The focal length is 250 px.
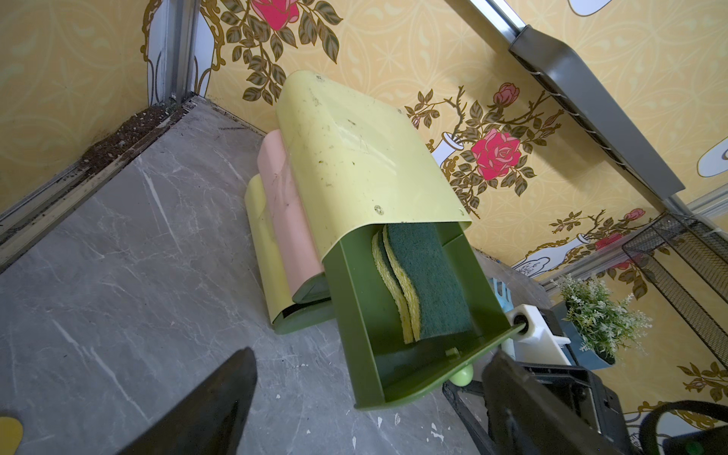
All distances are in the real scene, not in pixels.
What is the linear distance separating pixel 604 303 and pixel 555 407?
629 mm

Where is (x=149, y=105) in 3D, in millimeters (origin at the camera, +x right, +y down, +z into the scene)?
(-397, -197, 465)

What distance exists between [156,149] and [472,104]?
570mm

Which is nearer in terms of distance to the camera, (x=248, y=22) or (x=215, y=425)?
(x=215, y=425)

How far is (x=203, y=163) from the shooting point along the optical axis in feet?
1.366

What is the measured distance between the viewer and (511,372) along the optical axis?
3.17 inches

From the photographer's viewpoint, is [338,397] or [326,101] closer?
[326,101]

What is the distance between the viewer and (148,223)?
0.321 meters

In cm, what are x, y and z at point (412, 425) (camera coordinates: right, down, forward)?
(6.5, 27.0, 35.6)

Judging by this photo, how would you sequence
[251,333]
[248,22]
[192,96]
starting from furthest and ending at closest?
[192,96], [248,22], [251,333]

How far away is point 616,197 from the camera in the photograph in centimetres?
67.1

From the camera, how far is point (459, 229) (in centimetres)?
33.2

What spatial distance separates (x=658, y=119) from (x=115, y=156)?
1013 millimetres

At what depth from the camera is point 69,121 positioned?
32.0cm

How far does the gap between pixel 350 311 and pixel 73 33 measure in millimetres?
415

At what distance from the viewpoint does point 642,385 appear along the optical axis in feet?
2.144

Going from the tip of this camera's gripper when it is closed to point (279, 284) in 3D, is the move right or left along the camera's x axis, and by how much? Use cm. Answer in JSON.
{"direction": "left", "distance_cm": 10.3}

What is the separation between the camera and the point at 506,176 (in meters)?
0.636

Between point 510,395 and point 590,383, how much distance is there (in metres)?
0.240

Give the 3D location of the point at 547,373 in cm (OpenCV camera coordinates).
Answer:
(15.8, 12.5, 22.0)

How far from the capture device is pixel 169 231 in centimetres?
33.0

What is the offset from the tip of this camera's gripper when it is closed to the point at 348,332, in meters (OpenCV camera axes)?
(-0.013, 0.030, 0.099)

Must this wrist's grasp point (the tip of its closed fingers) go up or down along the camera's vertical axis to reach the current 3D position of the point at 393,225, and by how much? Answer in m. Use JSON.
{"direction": "up", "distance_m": 0.045}

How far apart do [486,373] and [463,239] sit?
0.252 m

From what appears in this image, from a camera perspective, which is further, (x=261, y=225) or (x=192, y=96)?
(x=192, y=96)

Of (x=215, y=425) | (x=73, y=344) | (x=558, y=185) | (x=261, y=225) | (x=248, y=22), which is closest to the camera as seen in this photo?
(x=215, y=425)

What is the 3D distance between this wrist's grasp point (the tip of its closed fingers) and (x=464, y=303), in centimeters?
21.3
